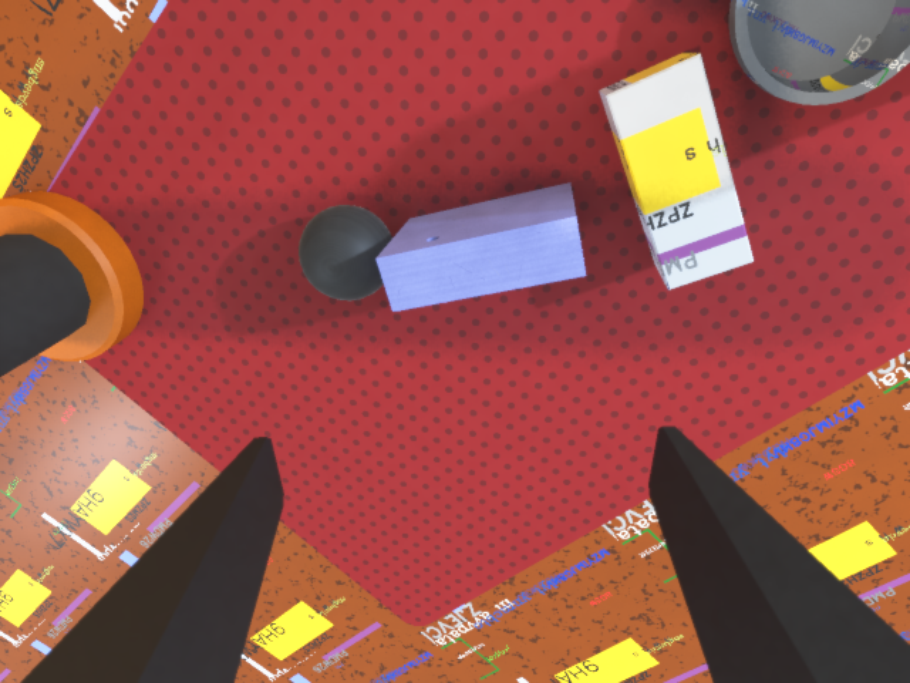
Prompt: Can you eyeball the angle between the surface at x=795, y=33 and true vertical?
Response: 90 deg

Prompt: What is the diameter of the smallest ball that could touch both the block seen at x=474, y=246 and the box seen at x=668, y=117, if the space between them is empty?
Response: 0.9 inches

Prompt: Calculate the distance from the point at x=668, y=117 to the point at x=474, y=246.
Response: 3.3 inches

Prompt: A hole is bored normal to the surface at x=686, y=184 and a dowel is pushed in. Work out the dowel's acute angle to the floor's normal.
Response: 0 deg

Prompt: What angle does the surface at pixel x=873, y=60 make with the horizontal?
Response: 79 deg

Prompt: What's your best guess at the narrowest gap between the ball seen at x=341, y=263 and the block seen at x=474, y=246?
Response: 0.2 inches

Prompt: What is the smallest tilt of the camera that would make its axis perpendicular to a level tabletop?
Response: 27 deg

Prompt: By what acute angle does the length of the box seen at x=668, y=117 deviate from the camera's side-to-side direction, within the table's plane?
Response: 66 deg

